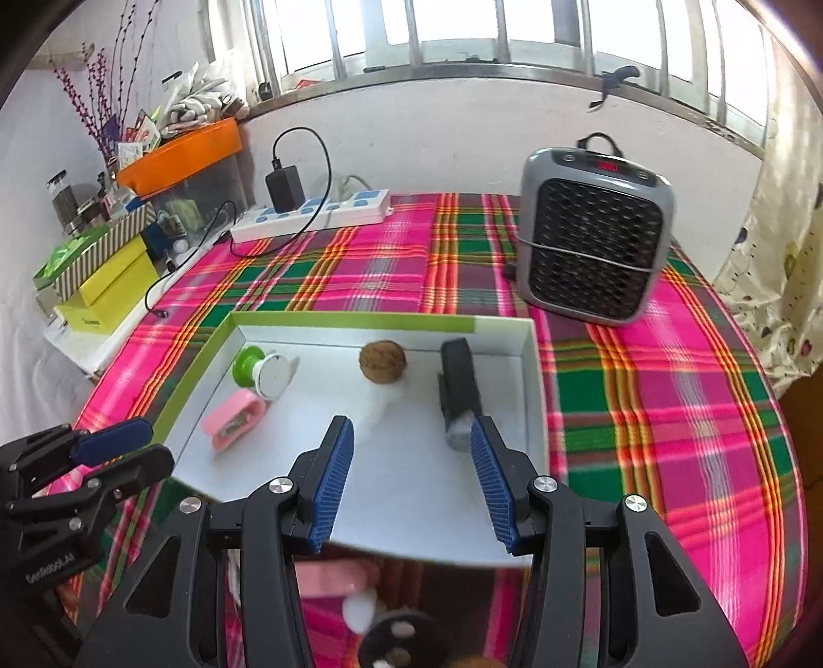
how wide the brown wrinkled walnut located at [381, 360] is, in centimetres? 2.9 cm
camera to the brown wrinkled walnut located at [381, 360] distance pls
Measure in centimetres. 19.6 cm
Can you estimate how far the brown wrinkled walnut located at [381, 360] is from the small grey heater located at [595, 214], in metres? 0.171 m
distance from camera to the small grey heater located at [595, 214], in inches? 6.6 in
